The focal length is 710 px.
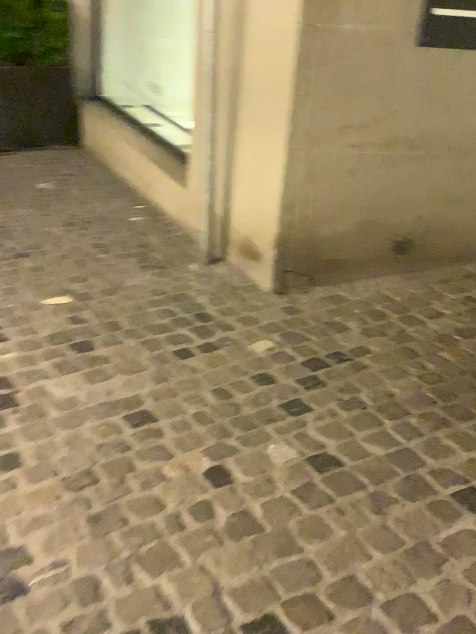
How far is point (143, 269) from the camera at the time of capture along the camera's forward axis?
11.0 feet

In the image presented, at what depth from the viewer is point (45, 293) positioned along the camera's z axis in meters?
3.09

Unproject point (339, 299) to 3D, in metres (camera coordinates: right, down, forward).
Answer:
(0.43, -0.07, 3.01)

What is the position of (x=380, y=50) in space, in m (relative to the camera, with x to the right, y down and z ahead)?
(0.55, -1.03, 2.76)

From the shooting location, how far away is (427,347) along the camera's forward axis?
8.54 feet

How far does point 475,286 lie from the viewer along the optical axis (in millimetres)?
3097

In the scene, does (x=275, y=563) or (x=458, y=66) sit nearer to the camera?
(x=275, y=563)

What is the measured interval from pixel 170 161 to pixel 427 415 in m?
2.77

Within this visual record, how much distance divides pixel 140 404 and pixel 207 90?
1.71 m

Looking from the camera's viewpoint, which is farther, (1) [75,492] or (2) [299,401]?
(2) [299,401]

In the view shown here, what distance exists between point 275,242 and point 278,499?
1433 mm

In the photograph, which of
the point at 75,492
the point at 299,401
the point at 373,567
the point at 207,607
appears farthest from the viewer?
the point at 299,401

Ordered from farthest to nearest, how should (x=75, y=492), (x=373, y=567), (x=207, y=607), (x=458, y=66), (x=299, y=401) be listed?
(x=458, y=66) > (x=299, y=401) > (x=75, y=492) > (x=373, y=567) > (x=207, y=607)

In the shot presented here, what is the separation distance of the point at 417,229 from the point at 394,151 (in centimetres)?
39

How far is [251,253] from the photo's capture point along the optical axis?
3185 millimetres

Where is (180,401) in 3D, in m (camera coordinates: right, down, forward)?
(-0.18, 0.27, 2.27)

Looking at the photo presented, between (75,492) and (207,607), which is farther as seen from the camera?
(75,492)

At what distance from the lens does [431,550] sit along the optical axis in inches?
65.9

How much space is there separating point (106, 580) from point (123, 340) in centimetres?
121

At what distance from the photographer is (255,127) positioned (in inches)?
119

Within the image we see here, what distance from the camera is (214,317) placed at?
2865mm

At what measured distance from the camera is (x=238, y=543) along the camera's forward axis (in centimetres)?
169

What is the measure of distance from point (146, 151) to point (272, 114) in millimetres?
1985
